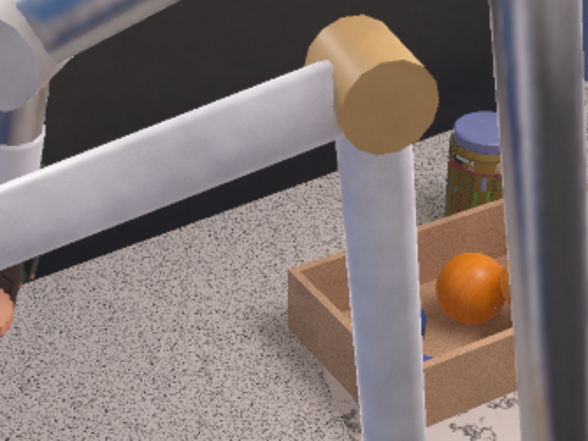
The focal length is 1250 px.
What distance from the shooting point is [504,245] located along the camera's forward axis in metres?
1.414

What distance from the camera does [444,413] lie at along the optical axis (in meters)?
1.186

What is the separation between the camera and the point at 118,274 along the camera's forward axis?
1.395 m

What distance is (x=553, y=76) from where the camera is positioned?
2.463 ft

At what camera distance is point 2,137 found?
2.849 ft

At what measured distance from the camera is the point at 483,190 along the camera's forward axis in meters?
1.406

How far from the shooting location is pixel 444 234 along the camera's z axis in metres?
1.355

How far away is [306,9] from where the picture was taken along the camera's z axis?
1.595 metres

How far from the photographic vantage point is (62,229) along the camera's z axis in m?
0.633
